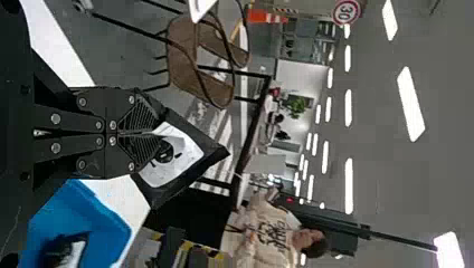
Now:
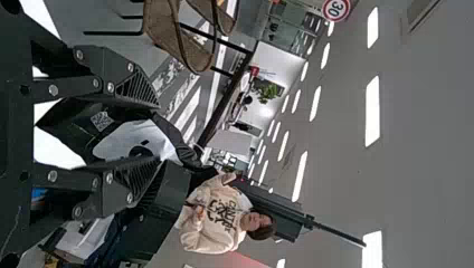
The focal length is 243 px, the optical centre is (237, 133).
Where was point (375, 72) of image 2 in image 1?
[403, 62]
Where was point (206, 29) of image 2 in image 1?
[223, 65]
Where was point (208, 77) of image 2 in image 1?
[236, 105]
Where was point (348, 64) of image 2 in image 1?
[373, 61]
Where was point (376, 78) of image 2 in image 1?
[405, 68]
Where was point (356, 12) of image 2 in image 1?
[368, 9]
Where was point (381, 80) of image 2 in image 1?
[412, 69]
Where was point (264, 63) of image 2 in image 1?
[287, 79]
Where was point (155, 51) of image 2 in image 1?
[183, 96]
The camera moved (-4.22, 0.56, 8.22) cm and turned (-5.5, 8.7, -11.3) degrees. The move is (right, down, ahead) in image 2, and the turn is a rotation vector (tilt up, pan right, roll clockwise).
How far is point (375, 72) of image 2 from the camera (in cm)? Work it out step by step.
In image 1: (403, 62)
Lens distortion: small
Corrected for the turn = (403, 62) rotated by (5.5, -8.7, 11.3) degrees = (369, 72)
Disparity in x = 369 − 375 = -6 px, too small to triangulate
Estimated depth ≈ 394.4 cm
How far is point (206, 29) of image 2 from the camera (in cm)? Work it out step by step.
In image 1: (223, 65)
Lens distortion: small
Corrected for the turn = (223, 65) rotated by (5.5, -8.7, 11.3) degrees = (201, 33)
Disparity in x = 201 − 206 = -5 px, too small to triangulate
Estimated depth ≈ 352.0 cm
